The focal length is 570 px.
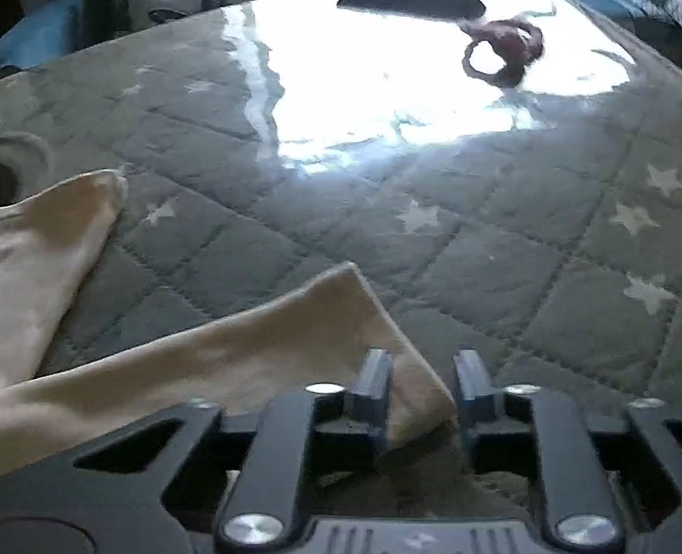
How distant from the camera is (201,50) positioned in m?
0.494

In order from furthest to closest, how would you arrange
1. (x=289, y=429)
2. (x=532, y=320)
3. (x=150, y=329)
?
(x=150, y=329) > (x=532, y=320) > (x=289, y=429)

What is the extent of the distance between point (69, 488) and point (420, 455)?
0.130m

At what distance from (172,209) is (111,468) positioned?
0.247 metres

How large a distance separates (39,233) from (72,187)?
3.5 centimetres

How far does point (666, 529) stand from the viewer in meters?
0.051

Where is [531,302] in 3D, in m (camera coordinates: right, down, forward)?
(0.075, 0.011, 0.217)

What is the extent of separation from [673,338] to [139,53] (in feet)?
1.779

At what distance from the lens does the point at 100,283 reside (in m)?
0.274

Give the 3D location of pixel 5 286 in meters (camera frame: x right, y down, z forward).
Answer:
(-0.188, 0.009, 0.278)

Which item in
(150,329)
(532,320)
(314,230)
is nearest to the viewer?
(532,320)

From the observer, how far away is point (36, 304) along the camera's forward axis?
0.259 m

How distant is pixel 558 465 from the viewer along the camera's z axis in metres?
0.069

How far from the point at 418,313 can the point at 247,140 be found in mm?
184

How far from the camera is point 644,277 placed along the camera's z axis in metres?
0.212

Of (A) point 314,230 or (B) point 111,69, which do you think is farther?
(B) point 111,69

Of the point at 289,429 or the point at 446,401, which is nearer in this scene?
the point at 289,429

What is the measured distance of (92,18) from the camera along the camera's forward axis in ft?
5.180

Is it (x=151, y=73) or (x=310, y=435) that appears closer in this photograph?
(x=310, y=435)

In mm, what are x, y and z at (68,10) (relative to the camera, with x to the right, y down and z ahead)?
(-858, -774, 1448)

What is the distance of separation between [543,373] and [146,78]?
0.429 metres

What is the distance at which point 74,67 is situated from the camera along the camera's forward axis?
547mm

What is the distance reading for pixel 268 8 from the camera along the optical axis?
1.837 ft
